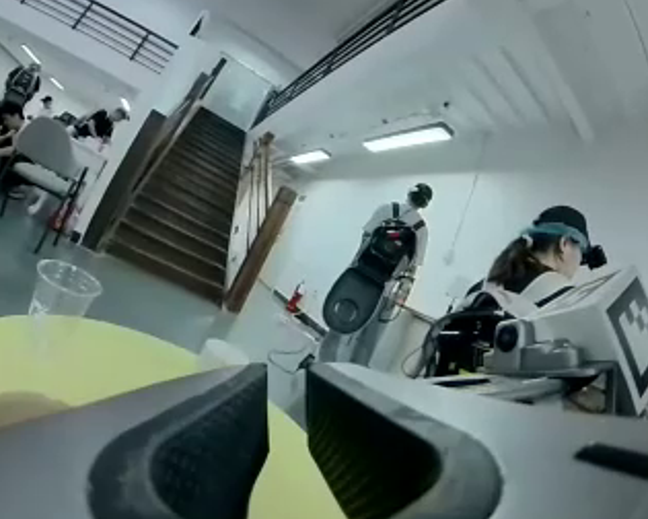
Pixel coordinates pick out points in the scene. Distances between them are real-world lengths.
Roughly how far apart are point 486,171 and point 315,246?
8.206 ft

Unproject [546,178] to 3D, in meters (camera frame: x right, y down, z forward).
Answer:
(1.698, -0.560, 2.094)

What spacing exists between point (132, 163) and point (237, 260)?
59.60 inches

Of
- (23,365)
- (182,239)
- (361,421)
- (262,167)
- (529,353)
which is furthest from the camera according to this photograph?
(262,167)

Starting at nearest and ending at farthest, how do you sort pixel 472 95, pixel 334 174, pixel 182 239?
pixel 472 95 < pixel 182 239 < pixel 334 174

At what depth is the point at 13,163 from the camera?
1330 millimetres

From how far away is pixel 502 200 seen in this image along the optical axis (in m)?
2.363

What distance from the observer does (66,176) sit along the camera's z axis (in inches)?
55.51

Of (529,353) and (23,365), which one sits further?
(23,365)

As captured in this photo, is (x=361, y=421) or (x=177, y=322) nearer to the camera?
(x=361, y=421)

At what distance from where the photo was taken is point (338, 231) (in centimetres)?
413.2

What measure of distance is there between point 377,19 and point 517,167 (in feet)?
7.508

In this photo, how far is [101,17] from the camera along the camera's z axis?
4.061 m

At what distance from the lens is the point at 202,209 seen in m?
3.448

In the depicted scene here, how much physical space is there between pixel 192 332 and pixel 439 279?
1.959 metres

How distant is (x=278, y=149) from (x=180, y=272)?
3.080 meters

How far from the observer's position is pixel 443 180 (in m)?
2.979

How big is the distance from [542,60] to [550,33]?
163 millimetres

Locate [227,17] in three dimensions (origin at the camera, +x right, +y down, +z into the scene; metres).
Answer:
(-2.049, -5.368, 5.457)

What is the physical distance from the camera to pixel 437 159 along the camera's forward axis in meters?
3.146

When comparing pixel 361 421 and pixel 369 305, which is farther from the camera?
pixel 369 305

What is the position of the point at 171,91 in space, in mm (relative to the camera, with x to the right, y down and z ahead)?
(-1410, -1558, 2428)

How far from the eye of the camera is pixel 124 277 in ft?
6.696
